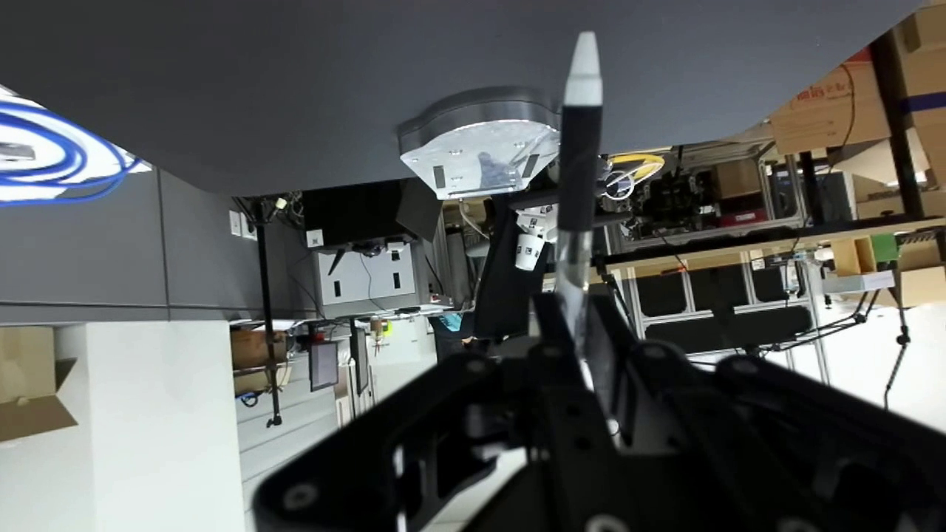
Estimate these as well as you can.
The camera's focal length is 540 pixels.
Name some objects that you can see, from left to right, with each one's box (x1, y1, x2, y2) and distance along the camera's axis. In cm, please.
1. cardboard box: [0, 327, 77, 442], 165.5 cm
2. cardboard box: [231, 330, 287, 369], 284.3 cm
3. cardboard box: [234, 365, 291, 397], 293.4 cm
4. black monitor: [308, 342, 338, 392], 359.7 cm
5. black monitor: [350, 318, 370, 394], 377.3 cm
6. yellow cable: [610, 153, 664, 181], 170.0 cm
7. cardboard box: [713, 160, 761, 199], 419.5 cm
8. cardboard box: [770, 49, 889, 154], 212.3 cm
9. cardboard box: [831, 237, 877, 277], 210.6 cm

